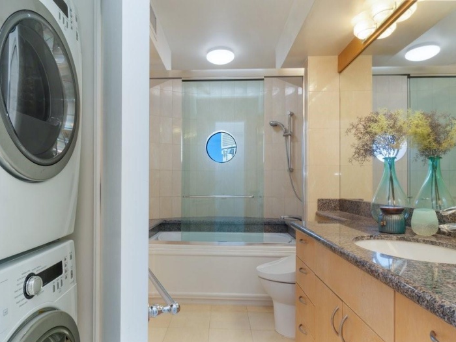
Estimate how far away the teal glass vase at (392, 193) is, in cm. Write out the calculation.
Opposite edges: (394, 157), (377, 221)
True size: about 37.7 cm
Apparent size = sqrt((394 - 377)^2 + (221 - 157)^2) = 66 px
Focal length: about 240 px
Depth = focal length * true size / apparent size = 240 * 37.7 / 66 = 137.1 cm
